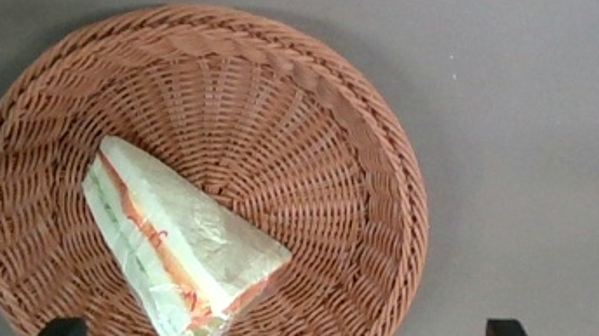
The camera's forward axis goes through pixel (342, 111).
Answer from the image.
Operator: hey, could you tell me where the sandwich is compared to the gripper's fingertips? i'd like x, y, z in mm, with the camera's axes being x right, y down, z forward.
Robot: (-82, 29, 229)
